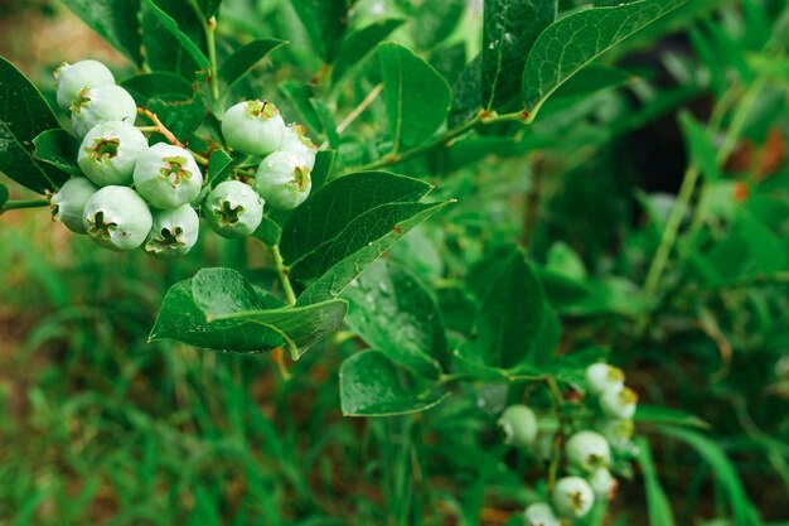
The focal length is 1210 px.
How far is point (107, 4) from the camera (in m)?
0.283
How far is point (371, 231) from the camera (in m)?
0.218
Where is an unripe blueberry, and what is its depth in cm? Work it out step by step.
Location: (111, 153)
Endpoints: (87, 177), (135, 128)
Size in the image = sqrt((135 - 87)^2 + (177 - 128)^2) = 69 px
True size ≈ 1.2 cm
Distance from the camera = focal length * true size / size in the image = 1210 * 1.2 / 69 = 21.0 cm
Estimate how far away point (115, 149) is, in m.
0.212
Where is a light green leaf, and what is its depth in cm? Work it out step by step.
Location: (412, 95)
Endpoints: (397, 43), (424, 140)
Size in the image = sqrt((424 - 397)^2 + (140 - 43)^2) = 101 px
True size ≈ 2.2 cm
Distance from the camera = focal length * true size / size in the image = 1210 * 2.2 / 101 = 26.4 cm
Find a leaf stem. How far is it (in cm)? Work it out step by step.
Location: (284, 275)
Endpoints: (274, 245), (293, 304)
Size in the image = sqrt((293 - 274)^2 + (304 - 245)^2) = 62 px
True size ≈ 1.3 cm
Distance from the camera = focal length * true size / size in the image = 1210 * 1.3 / 62 = 25.4 cm
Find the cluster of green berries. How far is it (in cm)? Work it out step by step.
Location: (169, 172)
Endpoints: (78, 162), (310, 187)
Size in the image = sqrt((310 - 78)^2 + (187 - 162)^2) = 233 px
True size ≈ 4.2 cm
Distance from the camera = focal length * true size / size in the image = 1210 * 4.2 / 233 = 21.8 cm
